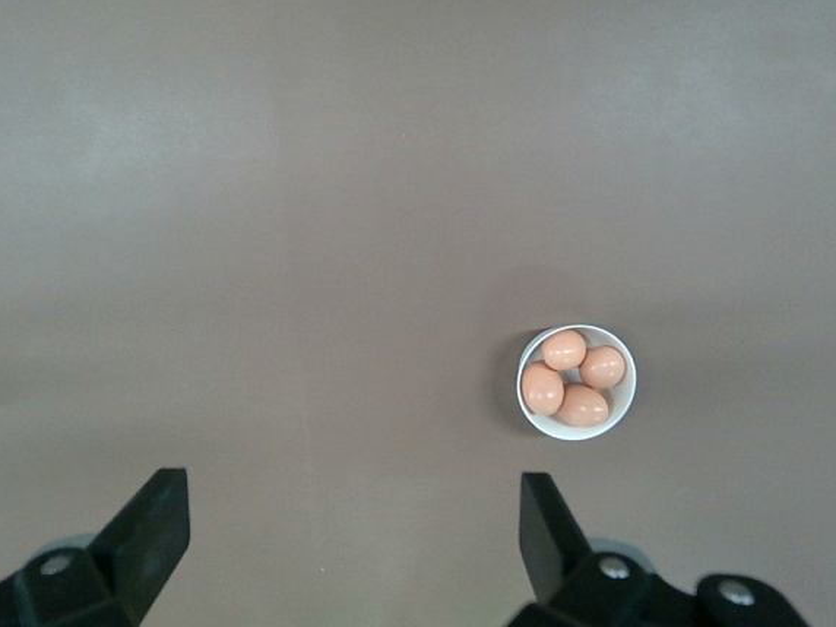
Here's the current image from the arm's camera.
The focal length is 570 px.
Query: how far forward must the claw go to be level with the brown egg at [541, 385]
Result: 15.1 in
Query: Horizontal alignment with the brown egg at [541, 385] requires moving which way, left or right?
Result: right
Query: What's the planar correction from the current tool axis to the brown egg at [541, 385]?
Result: 6.2 in right, 3.6 in down
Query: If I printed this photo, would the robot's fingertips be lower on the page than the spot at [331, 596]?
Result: no
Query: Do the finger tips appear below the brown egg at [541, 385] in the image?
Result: yes
